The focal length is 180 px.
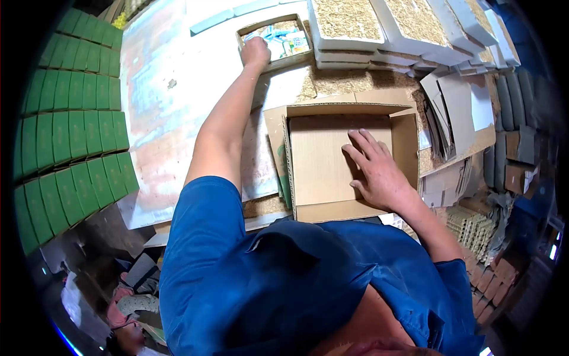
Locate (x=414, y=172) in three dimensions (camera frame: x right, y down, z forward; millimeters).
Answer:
(249, -6, 310)

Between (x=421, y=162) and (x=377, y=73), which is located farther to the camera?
(x=421, y=162)

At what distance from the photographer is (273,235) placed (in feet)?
0.653

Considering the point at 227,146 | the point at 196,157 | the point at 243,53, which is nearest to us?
the point at 196,157

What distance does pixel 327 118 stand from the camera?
374 mm

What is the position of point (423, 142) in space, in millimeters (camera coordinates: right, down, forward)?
(563, -143, 625)

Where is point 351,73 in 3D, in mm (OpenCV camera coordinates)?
(211, -365, 551)

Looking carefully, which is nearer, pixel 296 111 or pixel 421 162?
pixel 296 111

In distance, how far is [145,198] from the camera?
0.631 m

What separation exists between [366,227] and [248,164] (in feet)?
1.496

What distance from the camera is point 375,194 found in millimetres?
308

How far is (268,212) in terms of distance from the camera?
30.72 inches

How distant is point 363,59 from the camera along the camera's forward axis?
0.449 m

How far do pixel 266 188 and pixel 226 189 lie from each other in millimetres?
432

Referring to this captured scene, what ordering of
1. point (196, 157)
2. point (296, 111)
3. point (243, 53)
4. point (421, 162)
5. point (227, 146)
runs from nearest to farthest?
point (196, 157), point (227, 146), point (296, 111), point (243, 53), point (421, 162)

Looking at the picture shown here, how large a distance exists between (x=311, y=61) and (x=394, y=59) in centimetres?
29.3

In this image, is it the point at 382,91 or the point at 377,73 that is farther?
the point at 377,73

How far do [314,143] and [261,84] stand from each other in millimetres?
349

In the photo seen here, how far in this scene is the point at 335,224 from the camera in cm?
29.7

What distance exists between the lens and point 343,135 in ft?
1.249

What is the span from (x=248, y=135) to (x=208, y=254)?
49.7 cm

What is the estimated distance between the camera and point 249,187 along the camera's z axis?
0.638 metres

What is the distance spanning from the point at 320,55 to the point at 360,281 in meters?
0.548
